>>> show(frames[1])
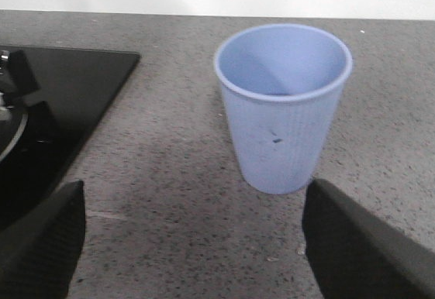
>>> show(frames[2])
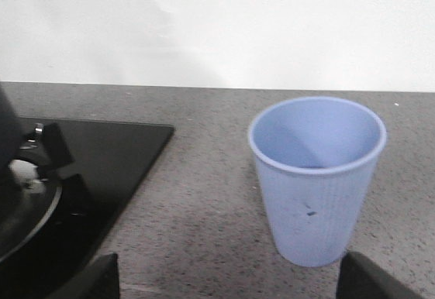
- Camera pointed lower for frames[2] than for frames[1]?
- no
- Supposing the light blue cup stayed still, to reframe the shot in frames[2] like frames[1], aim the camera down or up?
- down
